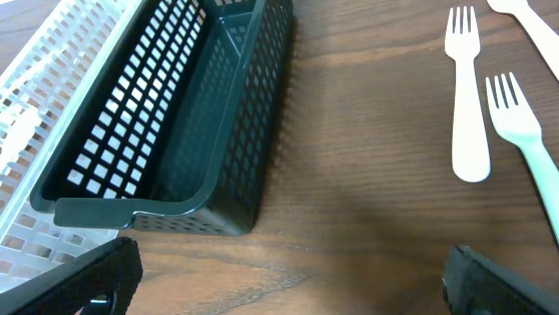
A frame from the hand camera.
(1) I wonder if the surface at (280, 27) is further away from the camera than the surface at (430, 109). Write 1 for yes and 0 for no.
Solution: 1
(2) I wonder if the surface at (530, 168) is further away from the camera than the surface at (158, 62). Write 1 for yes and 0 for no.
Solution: 0
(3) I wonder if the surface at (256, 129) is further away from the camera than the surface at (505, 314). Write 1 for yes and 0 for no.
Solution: 1
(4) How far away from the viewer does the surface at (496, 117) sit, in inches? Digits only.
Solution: 8.8
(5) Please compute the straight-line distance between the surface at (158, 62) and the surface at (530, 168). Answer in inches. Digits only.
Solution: 12.1
